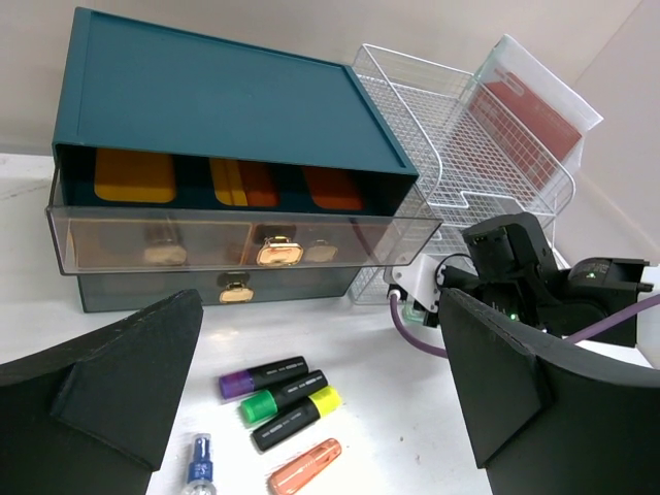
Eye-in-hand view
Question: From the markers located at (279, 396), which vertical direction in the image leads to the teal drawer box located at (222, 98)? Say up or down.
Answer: up

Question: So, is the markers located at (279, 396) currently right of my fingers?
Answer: no

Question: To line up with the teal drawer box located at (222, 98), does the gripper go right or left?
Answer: left

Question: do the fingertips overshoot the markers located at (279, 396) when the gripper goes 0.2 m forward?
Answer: yes

